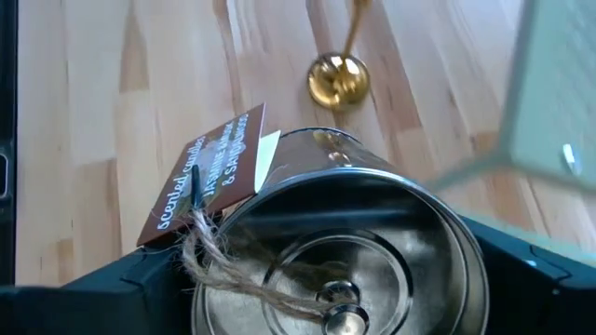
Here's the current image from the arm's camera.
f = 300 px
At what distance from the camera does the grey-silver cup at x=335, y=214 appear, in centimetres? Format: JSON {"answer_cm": 7.5}
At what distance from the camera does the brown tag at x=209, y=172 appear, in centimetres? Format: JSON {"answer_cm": 8.3}
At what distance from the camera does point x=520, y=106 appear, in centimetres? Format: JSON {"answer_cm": 15.1}
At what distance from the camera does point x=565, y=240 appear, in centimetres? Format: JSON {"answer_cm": 28.4}
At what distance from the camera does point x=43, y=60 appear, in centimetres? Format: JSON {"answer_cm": 32.2}
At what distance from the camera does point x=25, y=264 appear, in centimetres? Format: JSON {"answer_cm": 27.2}
